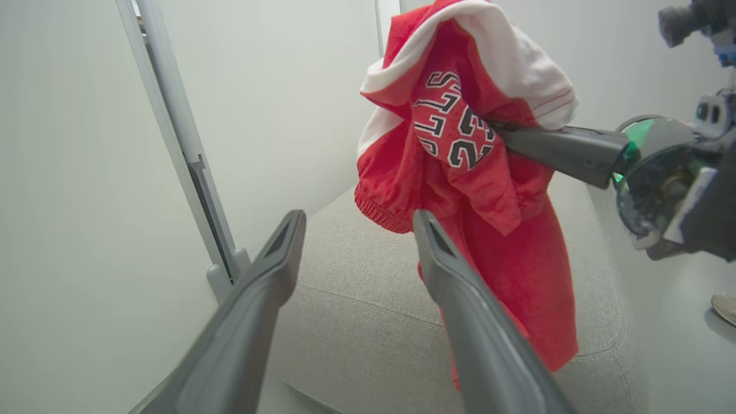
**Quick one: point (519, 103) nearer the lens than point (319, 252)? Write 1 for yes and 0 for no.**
1

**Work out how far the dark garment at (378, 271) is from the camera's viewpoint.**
No dark garment in view

